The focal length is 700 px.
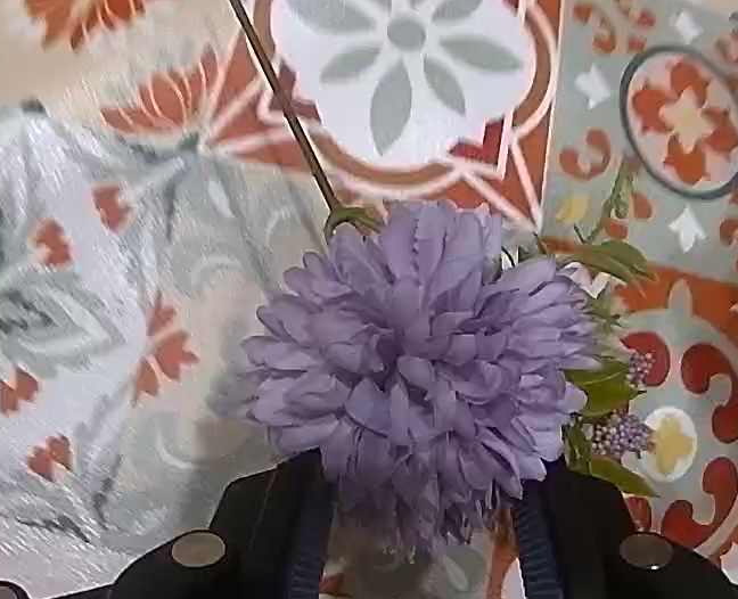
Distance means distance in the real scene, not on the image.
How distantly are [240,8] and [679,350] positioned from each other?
15.7cm

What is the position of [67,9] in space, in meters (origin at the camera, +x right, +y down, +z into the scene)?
(-0.087, -0.080, 0.173)

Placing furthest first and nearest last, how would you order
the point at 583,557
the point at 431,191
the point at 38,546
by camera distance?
the point at 431,191
the point at 38,546
the point at 583,557

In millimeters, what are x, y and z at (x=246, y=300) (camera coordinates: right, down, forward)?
(-30, 0, 168)

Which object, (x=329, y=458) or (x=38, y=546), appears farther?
(x=38, y=546)

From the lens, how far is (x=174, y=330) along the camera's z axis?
0.538 ft

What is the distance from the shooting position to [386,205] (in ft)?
0.582

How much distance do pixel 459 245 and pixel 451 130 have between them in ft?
0.291

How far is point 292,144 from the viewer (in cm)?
17.7

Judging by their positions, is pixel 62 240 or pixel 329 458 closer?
pixel 329 458

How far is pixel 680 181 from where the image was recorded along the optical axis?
0.195 meters

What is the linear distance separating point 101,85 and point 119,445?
3.63 inches

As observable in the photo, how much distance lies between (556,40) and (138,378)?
5.98 inches

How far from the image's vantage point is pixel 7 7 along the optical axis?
17.0 cm

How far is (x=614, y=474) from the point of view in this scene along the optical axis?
0.171 m

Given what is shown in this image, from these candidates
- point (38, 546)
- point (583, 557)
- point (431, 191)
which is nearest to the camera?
point (583, 557)

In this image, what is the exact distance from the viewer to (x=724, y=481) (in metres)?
0.180

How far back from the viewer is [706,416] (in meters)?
0.182

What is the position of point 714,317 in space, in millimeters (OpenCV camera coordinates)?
(101, 7, 188)

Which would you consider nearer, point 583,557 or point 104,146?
point 583,557

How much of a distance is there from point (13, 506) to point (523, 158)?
0.161 m

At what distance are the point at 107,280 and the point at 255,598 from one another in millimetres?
106

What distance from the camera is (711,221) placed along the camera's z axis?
19.4cm
